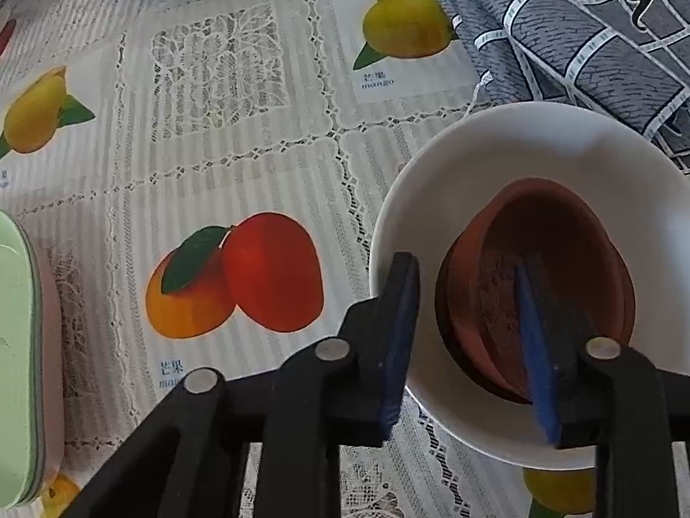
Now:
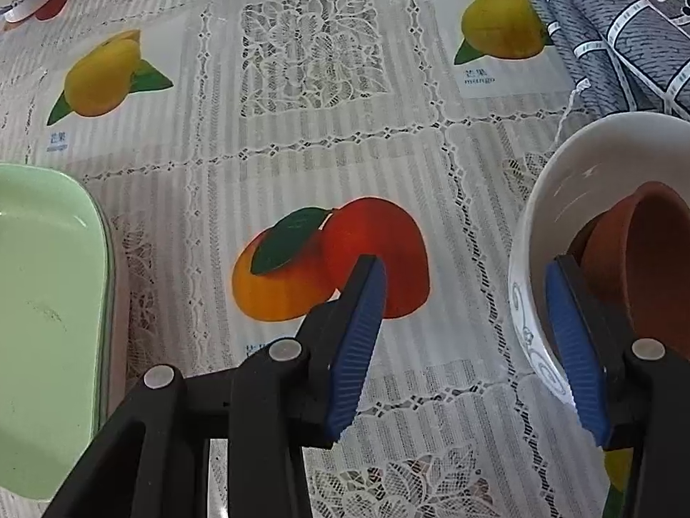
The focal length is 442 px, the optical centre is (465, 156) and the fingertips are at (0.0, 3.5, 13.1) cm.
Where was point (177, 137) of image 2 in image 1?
[98, 167]
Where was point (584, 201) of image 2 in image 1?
[461, 202]
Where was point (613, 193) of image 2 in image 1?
[489, 191]
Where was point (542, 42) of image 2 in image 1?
[448, 37]
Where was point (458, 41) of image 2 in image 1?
[359, 45]
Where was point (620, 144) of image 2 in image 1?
[493, 138]
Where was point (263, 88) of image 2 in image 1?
[172, 112]
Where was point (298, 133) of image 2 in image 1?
[202, 153]
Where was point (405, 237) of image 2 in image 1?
[298, 250]
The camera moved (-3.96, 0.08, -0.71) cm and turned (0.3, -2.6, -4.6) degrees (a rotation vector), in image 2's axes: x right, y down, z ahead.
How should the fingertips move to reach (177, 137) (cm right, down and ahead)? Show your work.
Match in image 1: (98, 167)
Lens distortion: too large to triangulate
Depth: about 18.6 cm
Right of the camera: about -14.4 cm
Down from the camera: about -1.0 cm
From the fingertips = (right, down, depth) - fingertips = (-14.4, -1.0, 18.6) - (0.0, 3.5, 13.1) = (-14.4, -4.5, 5.5) cm
Between the fingers? no
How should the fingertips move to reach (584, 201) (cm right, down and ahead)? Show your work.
Match in image 1: (461, 202)
Lens distortion: small
Without the rotation = (461, 202) rotated by (-0.3, 2.6, 4.6) degrees = (477, 205)
Parallax in x = 477 - 584 = -107 px
Pixels from centre = 477 - 465 = 12 px
Depth = (focal length * move right - pixels from centre * move ahead) / parallax = (442 * (-3.96) - 12 * (-0.71)) / (-107) = (-1750.32 - (-8.52)) / (-107) = -1741.8 / (-107) = 16.3 cm
Right of the camera = (x - centre x) * depth / focal length = (584 - 465) * 16.3 / 442 = 4.4 cm
Down from the camera = (y - centre y) * depth / focal length = (201 - 156) * 16.3 / 442 = 1.7 cm
From the fingertips = (right, down, depth) - fingertips = (4.4, 1.7, 16.3) - (0.0, 3.5, 13.1) = (4.4, -1.8, 3.2) cm
Between the fingers? no
